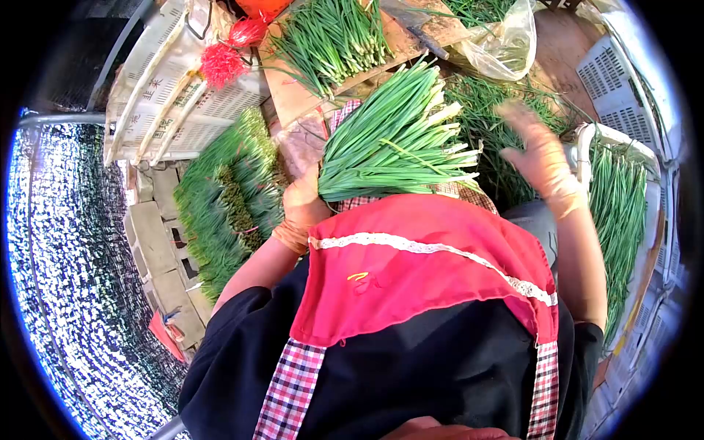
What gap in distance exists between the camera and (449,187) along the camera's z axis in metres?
0.52

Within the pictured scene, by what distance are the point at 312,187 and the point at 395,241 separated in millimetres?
179

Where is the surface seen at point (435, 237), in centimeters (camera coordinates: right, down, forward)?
(7.0, 2.0, 18.0)

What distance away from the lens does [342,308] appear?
0.474 feet

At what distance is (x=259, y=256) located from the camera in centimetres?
31.0

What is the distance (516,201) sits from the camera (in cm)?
55.6

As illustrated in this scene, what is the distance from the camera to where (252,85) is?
68.9 cm

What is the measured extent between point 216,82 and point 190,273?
45.66 inches

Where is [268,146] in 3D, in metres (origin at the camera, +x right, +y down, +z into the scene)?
(-0.330, -0.264, 0.817)

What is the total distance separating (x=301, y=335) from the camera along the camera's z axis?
130 millimetres

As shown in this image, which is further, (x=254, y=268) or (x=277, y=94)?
(x=277, y=94)

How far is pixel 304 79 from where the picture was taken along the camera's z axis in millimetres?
506

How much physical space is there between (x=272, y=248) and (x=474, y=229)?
10.36 inches

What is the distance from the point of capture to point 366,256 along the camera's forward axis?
6.79 inches

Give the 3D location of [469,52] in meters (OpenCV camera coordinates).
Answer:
(0.285, -0.393, 0.387)

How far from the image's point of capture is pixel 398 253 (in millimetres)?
171

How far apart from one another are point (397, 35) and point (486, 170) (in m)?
0.45

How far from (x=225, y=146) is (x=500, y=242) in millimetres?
1045

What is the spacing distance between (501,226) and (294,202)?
0.892 feet
